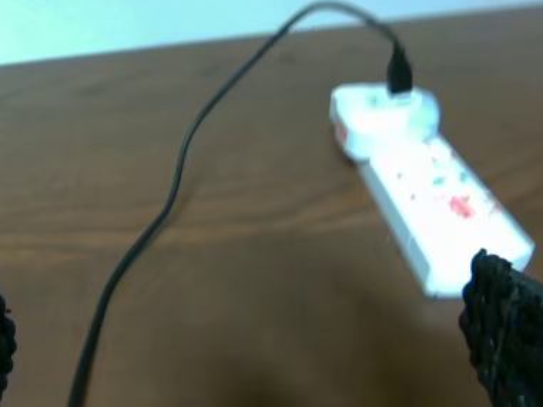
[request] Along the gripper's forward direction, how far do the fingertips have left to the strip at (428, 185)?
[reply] 0.193 m more.
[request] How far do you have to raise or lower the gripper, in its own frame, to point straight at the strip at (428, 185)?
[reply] It's 0.076 m down.
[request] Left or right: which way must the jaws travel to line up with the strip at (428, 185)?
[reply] Right, no doubt.
